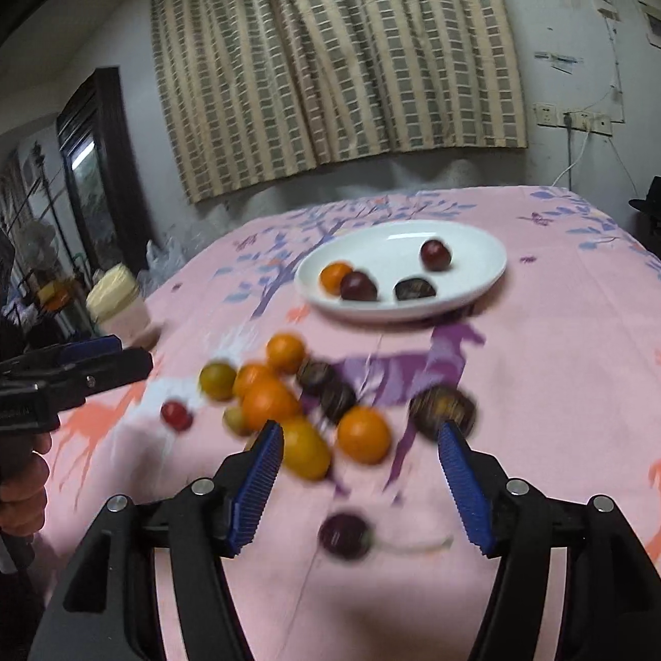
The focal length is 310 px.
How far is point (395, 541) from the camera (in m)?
0.15
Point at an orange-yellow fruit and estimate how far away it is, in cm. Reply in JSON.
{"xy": [364, 434], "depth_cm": 18.3}
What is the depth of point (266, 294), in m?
0.42
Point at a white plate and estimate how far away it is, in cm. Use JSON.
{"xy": [384, 251], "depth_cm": 44.5}
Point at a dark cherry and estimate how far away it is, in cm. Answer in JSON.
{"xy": [434, 253], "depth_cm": 35.5}
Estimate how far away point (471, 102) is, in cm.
72.2
